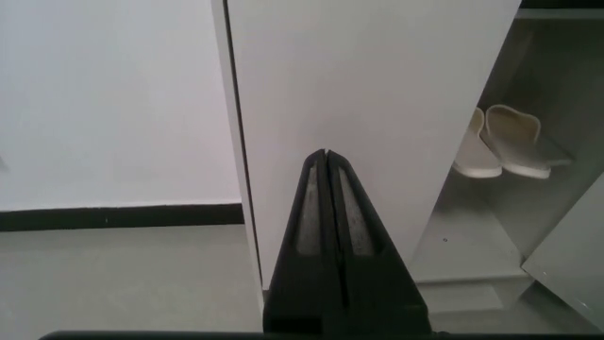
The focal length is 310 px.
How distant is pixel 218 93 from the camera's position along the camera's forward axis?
0.536 m

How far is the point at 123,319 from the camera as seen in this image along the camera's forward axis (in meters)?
0.585

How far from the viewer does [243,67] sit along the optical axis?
247mm

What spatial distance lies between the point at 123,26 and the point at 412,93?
44.0cm

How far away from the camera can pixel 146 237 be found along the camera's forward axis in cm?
71.1

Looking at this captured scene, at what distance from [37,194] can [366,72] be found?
2.478 feet

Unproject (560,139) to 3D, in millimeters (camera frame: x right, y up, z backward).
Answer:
(391, 51, -461)

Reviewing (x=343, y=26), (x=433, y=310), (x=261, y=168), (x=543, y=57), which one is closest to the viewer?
(x=343, y=26)

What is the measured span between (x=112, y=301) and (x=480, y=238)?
720 mm

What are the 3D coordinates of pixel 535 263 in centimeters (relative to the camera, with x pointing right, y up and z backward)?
(38.2, -14.6, -49.8)

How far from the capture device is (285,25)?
0.230 metres

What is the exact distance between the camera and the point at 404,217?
1.285 ft

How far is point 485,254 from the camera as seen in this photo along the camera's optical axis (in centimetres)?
55.0

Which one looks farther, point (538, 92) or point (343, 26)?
point (538, 92)

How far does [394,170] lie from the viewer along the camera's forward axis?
337 millimetres

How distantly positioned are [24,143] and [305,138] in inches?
23.74

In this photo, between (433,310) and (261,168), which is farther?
(433,310)

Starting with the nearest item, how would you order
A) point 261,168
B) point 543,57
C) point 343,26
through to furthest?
point 343,26, point 261,168, point 543,57

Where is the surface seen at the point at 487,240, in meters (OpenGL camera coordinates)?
(0.348, -0.125, -0.570)

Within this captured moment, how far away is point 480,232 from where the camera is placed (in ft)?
1.910

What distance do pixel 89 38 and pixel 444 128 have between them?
0.525 m

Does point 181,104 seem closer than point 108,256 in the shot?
Yes

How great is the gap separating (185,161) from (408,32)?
50.5 cm
